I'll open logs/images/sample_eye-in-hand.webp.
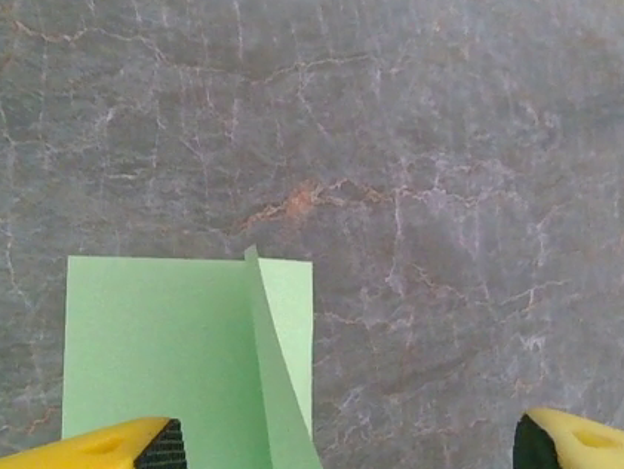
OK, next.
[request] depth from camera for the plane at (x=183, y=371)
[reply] About 7.6 in from the camera.
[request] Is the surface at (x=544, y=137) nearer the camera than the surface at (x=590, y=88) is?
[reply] yes
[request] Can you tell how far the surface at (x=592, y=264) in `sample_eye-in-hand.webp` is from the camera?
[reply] It's 16.9 in away.
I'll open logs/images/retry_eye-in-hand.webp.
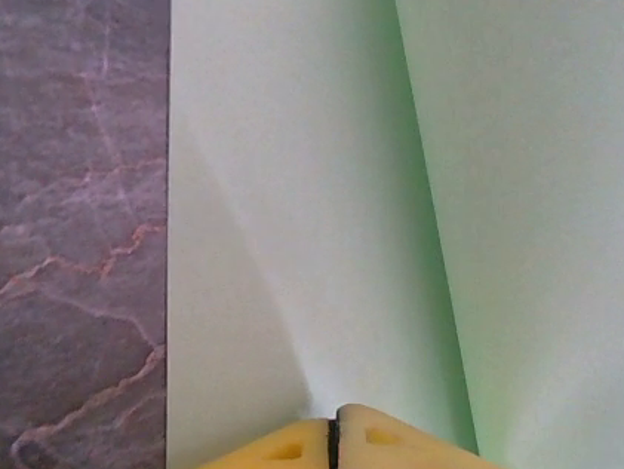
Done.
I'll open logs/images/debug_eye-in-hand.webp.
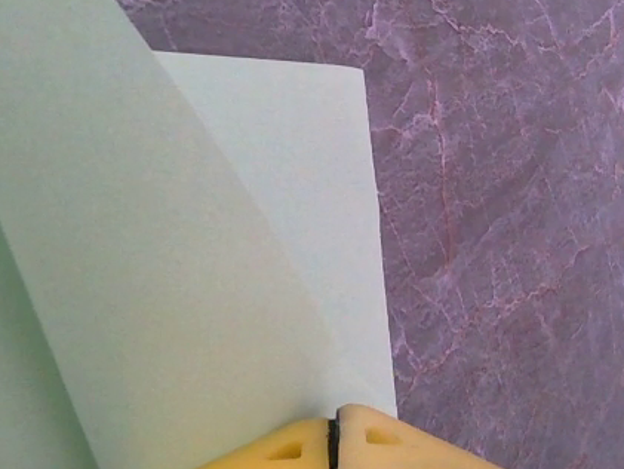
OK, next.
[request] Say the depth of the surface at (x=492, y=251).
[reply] Its depth is about 5.6 in.
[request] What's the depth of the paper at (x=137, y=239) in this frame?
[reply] 2.9 in or so.
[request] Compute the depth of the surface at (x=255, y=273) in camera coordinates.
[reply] Close to 3.4 in.
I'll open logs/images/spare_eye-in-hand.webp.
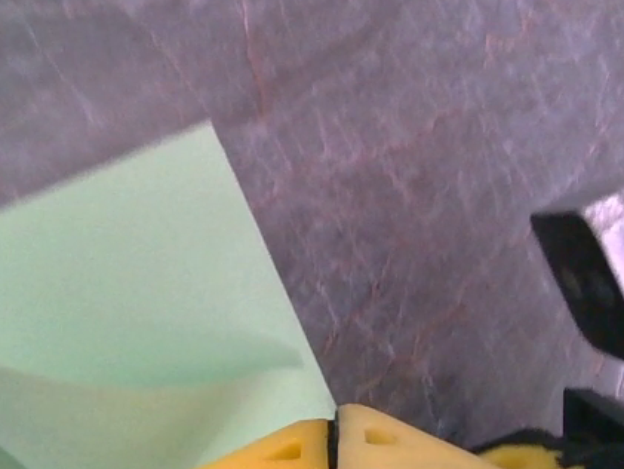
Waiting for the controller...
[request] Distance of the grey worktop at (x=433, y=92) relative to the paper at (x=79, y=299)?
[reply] Straight line: 5.0 in.
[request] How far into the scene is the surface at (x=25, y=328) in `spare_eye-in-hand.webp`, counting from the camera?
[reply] It's roughly 4.1 in from the lens.
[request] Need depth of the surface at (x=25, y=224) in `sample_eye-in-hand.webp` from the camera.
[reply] I'd estimate 6.5 in.
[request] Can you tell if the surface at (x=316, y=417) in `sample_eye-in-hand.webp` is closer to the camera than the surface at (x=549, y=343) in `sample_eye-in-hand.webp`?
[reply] yes
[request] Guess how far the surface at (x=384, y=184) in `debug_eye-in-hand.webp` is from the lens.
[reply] 4.6 in, roughly.
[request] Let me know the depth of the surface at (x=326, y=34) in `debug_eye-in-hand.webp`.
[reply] Roughly 4.2 in from the viewpoint.
